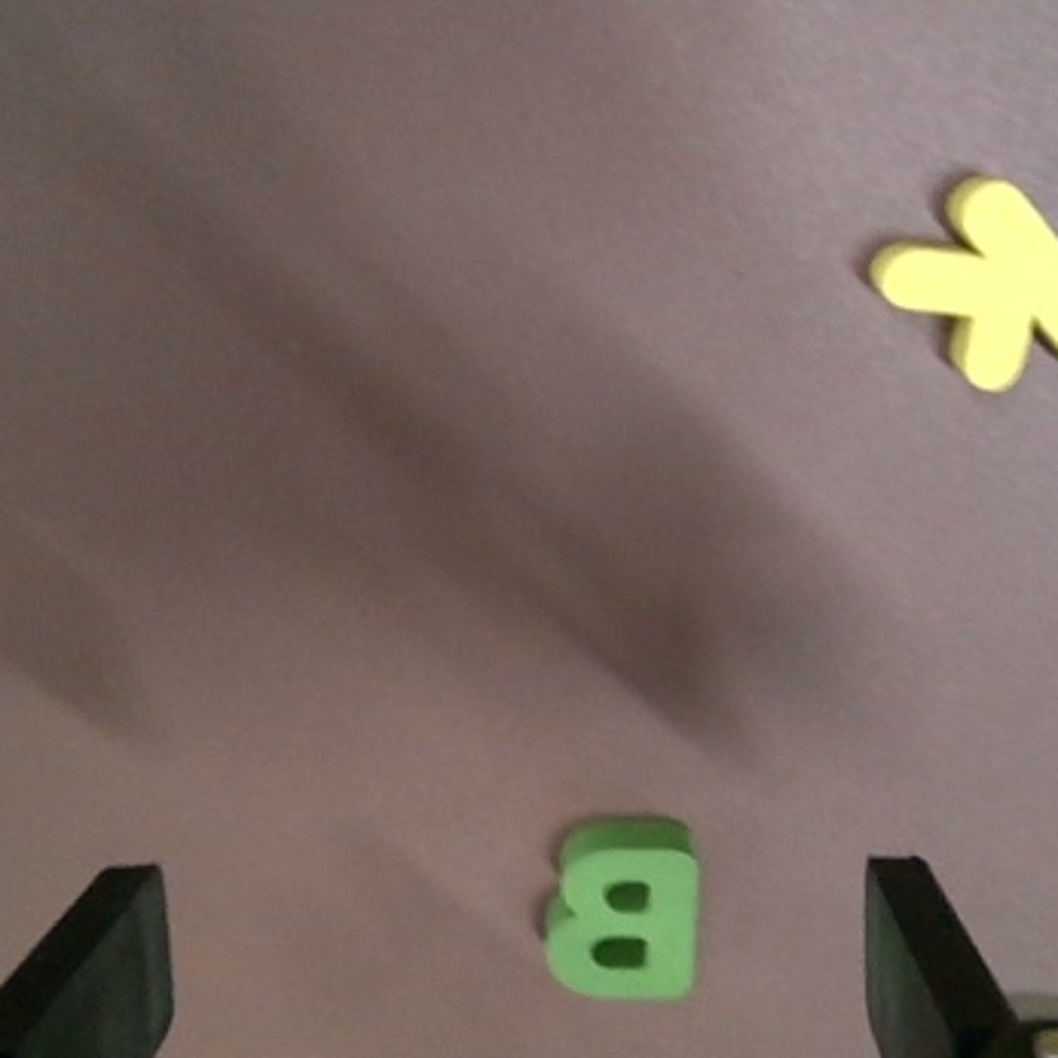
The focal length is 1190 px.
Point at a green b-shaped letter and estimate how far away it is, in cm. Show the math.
Pixel: (622, 940)
Edge pixels: (548, 908), (695, 908)
Size in pixels = 695 - 548 = 147 px
Actual size: about 2.4 cm
Depth = focal length * actual size / size in pixels = 1190 * 2.4 / 147 = 19.4 cm
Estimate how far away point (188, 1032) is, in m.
0.212
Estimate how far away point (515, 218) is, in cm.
16.5
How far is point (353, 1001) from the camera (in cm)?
21.0
